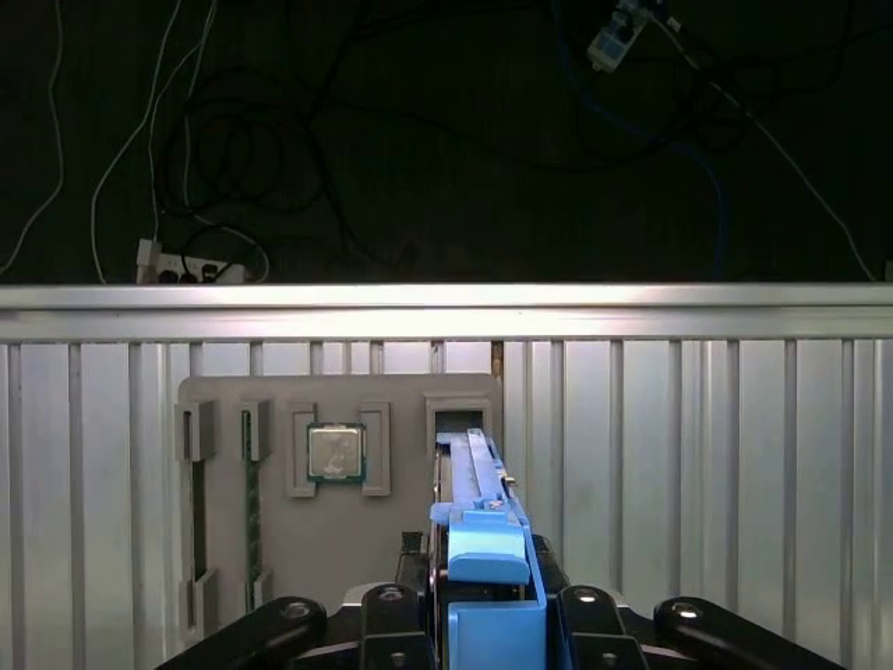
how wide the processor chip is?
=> around 36 millimeters
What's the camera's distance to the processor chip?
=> around 344 millimeters
